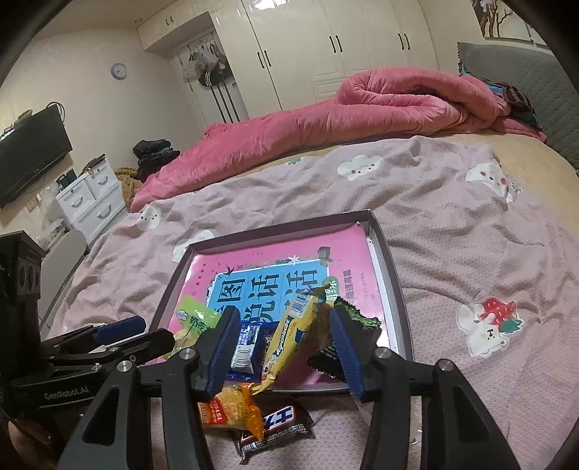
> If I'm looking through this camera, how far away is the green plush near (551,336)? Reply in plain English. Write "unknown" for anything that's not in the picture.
unknown
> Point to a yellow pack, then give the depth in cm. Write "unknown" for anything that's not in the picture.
(289,336), 17.1 cm
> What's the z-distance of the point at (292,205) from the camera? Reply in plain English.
About 38.1 cm from the camera.
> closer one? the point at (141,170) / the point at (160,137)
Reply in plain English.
Closer: the point at (141,170)
